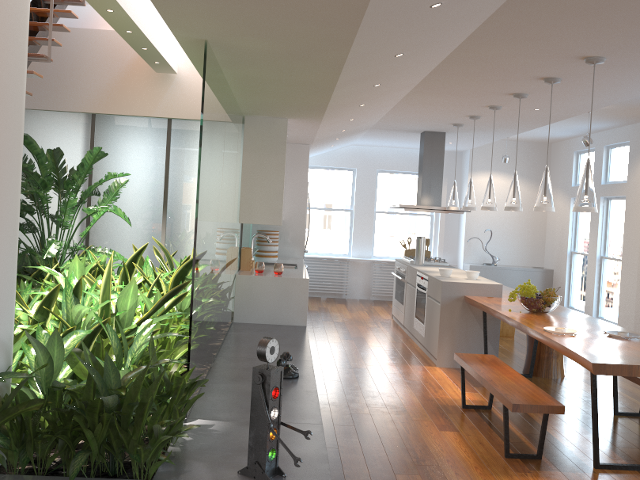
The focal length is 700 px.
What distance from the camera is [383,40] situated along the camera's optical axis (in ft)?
11.5

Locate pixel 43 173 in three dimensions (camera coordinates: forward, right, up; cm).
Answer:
(582, -230, 55)

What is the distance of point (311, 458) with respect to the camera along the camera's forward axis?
3.09 meters

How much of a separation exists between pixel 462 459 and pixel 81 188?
4613 mm

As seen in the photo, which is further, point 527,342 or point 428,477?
point 527,342

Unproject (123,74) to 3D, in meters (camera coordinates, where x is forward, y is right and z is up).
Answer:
(6.88, -1.94, 1.64)

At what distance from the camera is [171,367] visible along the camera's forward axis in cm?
387

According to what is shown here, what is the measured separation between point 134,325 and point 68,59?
4.14 meters

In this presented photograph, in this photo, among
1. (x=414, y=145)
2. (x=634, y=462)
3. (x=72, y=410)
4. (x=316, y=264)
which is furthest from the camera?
(x=316, y=264)

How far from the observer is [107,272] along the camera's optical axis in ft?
12.6

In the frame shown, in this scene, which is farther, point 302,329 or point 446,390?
point 302,329

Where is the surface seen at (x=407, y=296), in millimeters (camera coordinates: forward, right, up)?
(8626, 1067, -692)

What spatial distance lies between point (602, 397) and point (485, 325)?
115cm

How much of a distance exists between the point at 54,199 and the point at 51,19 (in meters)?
2.15

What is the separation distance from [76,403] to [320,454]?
42.3 inches

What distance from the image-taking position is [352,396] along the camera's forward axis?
5.56m

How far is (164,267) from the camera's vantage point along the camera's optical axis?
6.79m

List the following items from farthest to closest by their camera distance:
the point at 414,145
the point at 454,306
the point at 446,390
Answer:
the point at 414,145 > the point at 454,306 > the point at 446,390

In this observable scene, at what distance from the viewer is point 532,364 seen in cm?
657

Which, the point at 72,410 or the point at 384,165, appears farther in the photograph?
the point at 384,165

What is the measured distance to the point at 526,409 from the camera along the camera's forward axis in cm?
414

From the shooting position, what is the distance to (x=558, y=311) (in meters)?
5.99

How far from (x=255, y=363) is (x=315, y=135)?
3.53m
